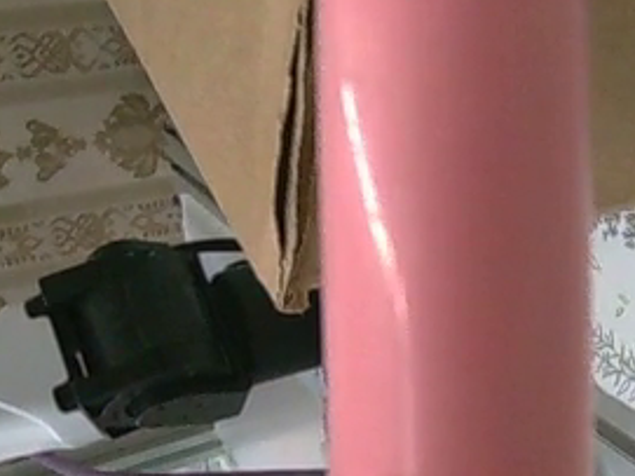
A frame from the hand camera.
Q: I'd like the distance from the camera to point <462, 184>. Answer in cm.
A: 4.3cm or so.
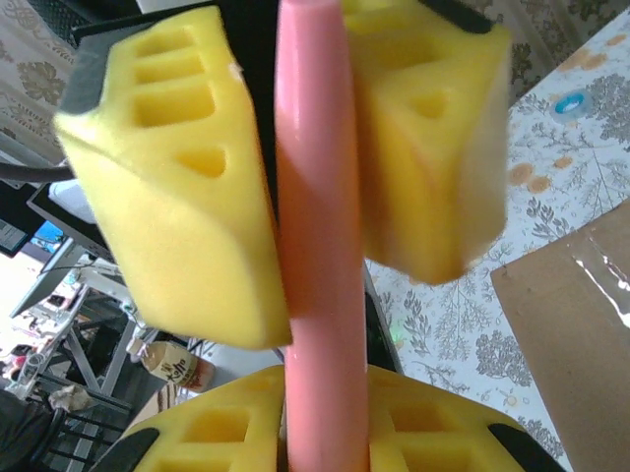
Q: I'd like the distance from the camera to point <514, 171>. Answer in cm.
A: 54.6cm or so.
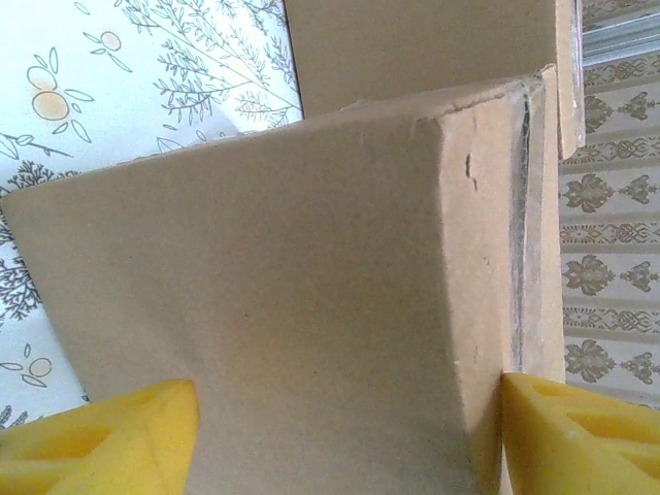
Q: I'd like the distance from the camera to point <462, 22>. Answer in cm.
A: 21.2cm or so.
